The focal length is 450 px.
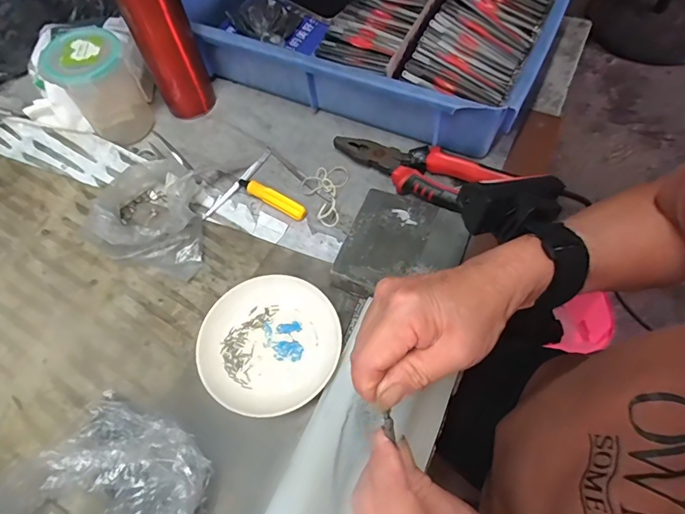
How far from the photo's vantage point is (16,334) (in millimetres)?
413

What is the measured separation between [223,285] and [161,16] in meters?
0.278

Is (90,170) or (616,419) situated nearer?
(616,419)

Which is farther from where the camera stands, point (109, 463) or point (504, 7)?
point (504, 7)

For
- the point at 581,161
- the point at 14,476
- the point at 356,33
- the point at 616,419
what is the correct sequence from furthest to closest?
the point at 581,161
the point at 356,33
the point at 14,476
the point at 616,419

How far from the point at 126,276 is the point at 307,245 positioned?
0.584ft

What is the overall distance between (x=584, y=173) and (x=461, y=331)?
1266 millimetres

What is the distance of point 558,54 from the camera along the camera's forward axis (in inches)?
21.94

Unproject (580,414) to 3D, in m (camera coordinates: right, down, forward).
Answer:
(0.150, 0.100, 0.284)

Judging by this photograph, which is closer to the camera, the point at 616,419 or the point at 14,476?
the point at 616,419

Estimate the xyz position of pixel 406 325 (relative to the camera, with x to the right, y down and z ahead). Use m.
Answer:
(0.033, 0.036, 0.235)

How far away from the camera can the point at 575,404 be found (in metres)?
0.290

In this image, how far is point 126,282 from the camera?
1.418 ft

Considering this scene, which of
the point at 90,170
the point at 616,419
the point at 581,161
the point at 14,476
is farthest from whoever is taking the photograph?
the point at 581,161

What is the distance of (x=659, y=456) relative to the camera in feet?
0.737

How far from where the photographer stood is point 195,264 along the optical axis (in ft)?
1.437

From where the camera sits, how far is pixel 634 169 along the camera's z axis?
126.2cm

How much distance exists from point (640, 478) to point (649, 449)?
0.051 ft

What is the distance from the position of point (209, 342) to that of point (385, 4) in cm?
48.8

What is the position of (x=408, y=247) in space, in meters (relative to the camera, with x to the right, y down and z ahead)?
(0.059, -0.009, 0.401)

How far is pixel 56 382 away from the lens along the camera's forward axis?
388 mm

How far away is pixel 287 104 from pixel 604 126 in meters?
1.218

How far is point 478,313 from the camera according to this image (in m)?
0.242
